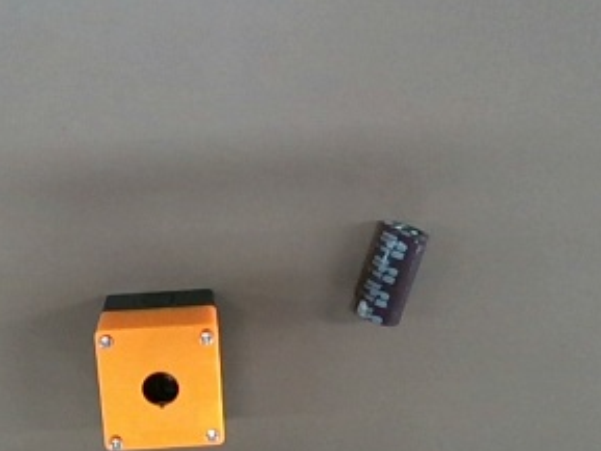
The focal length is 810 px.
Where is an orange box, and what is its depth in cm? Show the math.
Location: (159, 339)
Edges: (154, 294), (163, 448)
Apparent size = √((163 − 154)² + (448 − 294)²) = 154 px
True size ≈ 9.3 cm
Depth = focal length × true size / apparent size = 810 × 9.3 / 154 = 48.9 cm
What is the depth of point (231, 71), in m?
0.494
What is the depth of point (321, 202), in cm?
51.4
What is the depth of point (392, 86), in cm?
49.7
